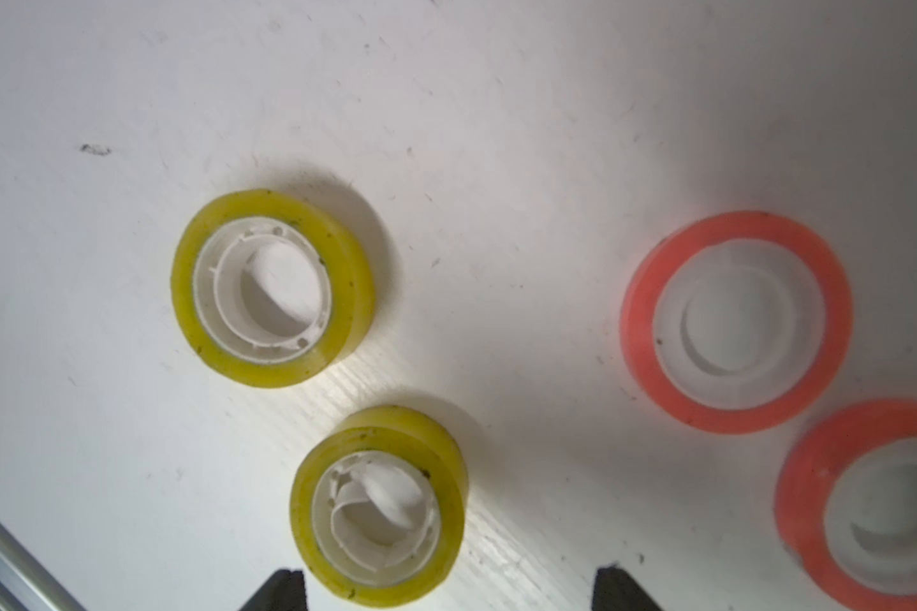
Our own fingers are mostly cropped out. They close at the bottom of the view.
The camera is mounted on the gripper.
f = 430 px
fingertip distance (the yellow roll seen at (386, 441)) - 0.03 metres
